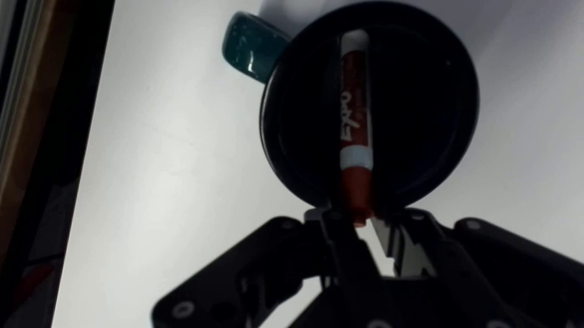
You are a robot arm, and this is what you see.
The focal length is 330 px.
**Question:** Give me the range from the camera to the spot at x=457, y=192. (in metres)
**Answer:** Maybe 0.275 m.

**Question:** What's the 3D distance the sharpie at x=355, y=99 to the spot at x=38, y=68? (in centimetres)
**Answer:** roughly 22.0 cm

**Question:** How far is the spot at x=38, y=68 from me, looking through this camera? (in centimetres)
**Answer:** It's about 23.3 cm away.

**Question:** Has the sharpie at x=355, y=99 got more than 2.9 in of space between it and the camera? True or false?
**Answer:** true

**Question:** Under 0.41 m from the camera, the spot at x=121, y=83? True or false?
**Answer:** true

